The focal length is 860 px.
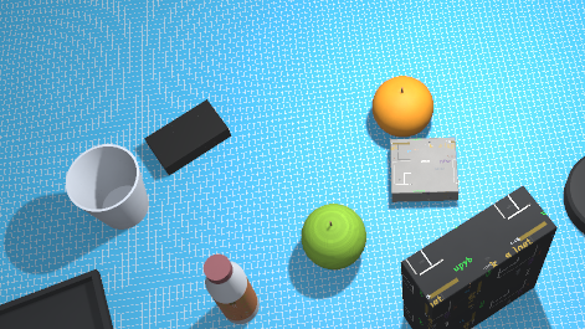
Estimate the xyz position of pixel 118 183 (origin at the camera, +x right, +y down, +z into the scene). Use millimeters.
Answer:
(-229, 24, 1154)

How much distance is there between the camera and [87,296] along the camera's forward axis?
1.100 metres

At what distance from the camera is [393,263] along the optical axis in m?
1.068

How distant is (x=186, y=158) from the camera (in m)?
1.154

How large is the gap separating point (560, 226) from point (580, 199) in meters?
0.046

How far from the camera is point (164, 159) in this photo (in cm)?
114.7

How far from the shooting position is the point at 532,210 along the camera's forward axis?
34.18 inches

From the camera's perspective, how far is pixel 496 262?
84.9cm

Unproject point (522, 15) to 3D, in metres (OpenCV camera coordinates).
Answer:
(0.330, -0.214, 1.203)

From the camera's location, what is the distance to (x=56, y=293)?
3.627 feet

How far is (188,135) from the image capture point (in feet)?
3.800

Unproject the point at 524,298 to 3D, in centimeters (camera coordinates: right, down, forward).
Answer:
(28.0, 16.2, 102.7)

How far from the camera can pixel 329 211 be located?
3.389 feet
